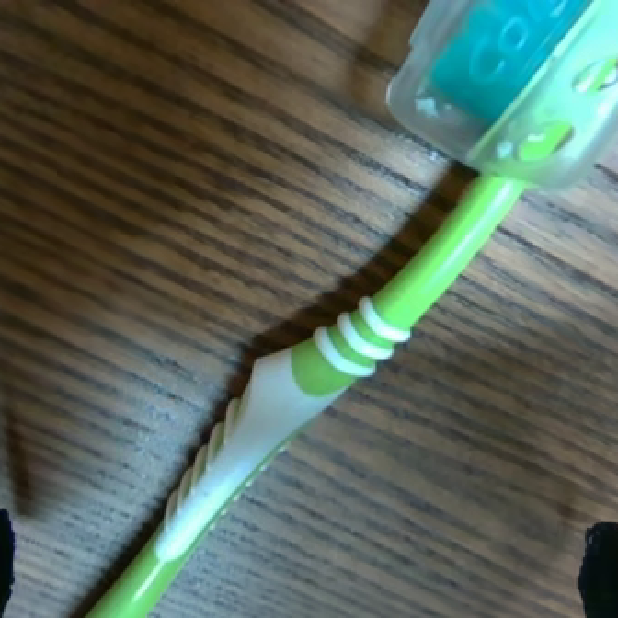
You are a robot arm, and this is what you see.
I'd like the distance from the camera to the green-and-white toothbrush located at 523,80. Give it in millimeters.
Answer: about 61 millimeters
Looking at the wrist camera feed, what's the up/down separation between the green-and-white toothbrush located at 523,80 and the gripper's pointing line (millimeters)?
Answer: up 69 millimeters
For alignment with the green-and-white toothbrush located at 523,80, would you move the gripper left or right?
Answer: right
